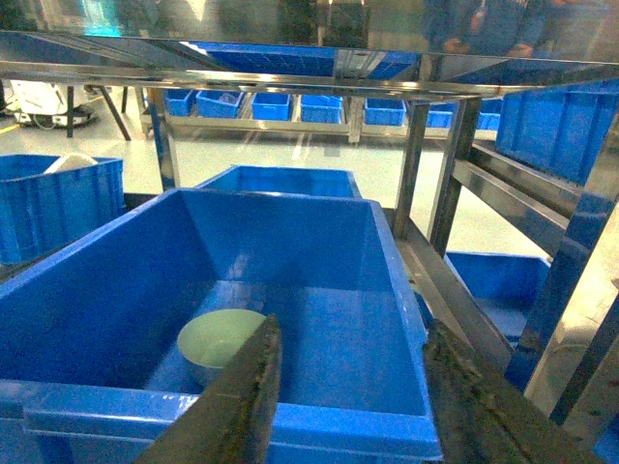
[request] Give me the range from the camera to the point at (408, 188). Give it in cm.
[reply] approx. 101.8cm
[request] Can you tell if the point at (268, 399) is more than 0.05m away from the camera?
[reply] yes
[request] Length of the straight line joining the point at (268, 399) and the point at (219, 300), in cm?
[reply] approx. 58.5cm
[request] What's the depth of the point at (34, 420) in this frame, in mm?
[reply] approx. 203mm
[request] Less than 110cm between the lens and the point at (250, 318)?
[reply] yes
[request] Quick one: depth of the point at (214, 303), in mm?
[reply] approx. 638mm
